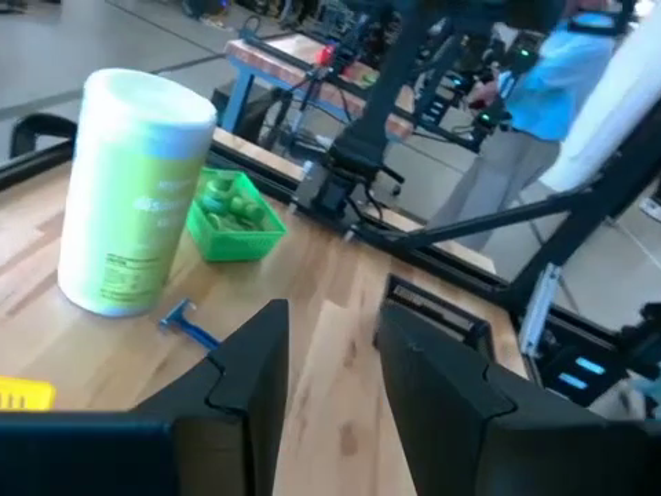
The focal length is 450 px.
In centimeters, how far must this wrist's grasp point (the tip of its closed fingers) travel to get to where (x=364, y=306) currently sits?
53.2

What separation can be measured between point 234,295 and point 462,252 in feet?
1.750

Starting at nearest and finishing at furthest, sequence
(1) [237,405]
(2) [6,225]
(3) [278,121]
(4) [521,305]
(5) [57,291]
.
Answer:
(1) [237,405], (5) [57,291], (2) [6,225], (4) [521,305], (3) [278,121]

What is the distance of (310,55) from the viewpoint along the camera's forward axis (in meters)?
1.985

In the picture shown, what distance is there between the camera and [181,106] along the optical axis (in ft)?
1.193

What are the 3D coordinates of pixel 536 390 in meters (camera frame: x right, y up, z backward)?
(0.029, -0.021, -0.066)

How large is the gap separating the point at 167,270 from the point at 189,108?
163mm

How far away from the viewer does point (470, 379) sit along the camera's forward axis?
2.73 inches

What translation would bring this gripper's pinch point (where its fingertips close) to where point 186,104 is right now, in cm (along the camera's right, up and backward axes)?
(-12.5, 14.3, -26.4)

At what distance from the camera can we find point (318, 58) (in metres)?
1.913

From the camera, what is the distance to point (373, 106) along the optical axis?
2.280ft

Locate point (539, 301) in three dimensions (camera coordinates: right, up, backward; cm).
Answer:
(33.8, -8.7, -75.4)

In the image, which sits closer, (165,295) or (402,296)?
(165,295)

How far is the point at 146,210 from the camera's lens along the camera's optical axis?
364 millimetres

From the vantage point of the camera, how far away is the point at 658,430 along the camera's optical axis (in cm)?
3.7

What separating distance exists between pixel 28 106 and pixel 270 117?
1.424 m

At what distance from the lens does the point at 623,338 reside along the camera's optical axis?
84.2 cm

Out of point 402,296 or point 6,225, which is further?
point 402,296

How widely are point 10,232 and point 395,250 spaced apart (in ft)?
1.882

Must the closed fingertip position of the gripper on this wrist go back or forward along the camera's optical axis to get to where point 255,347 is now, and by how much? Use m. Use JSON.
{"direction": "back", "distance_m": 0.032}

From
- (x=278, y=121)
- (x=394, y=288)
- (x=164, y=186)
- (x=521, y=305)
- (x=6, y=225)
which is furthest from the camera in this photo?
(x=278, y=121)

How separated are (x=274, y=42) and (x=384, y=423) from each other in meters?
1.892

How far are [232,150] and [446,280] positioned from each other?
458 mm

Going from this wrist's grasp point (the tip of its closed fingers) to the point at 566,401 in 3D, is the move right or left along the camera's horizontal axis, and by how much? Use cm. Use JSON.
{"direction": "right", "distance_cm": 3.1}

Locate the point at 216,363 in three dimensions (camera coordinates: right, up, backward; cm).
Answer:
(-1.9, -1.9, -7.1)

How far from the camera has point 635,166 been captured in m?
0.661

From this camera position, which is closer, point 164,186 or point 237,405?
point 237,405
